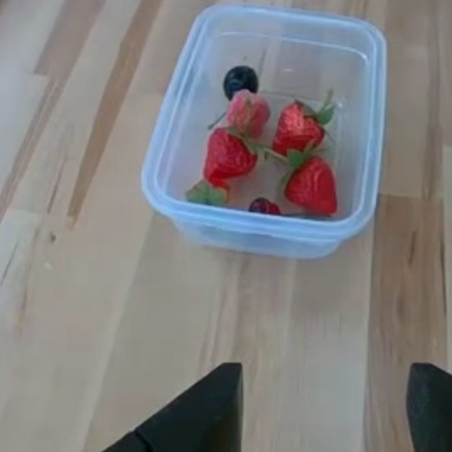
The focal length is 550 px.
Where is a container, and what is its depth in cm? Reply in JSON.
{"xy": [312, 53], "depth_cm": 39.0}
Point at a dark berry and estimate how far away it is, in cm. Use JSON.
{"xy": [242, 80], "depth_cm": 35.6}
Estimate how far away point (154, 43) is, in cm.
39.5
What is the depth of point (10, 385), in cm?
27.2
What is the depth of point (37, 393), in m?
0.271
